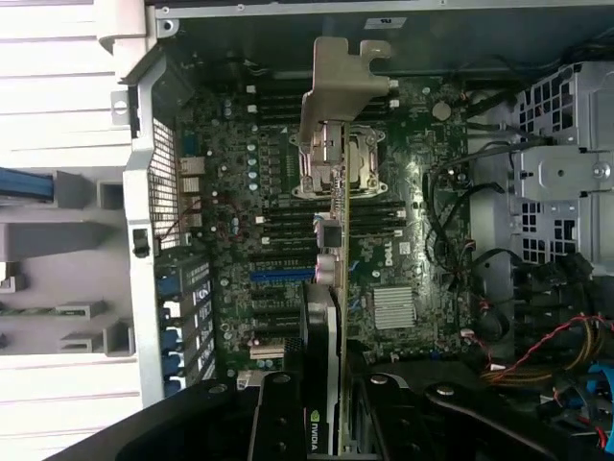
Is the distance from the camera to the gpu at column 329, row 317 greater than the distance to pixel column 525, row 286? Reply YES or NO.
NO
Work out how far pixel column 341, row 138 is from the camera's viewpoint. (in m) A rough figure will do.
approx. 0.14m
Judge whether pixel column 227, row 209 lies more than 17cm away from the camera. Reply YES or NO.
YES
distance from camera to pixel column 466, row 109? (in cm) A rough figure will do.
approx. 41cm
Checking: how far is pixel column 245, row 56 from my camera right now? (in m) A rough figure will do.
approx. 0.34m
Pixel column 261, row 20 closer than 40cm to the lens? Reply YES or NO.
YES
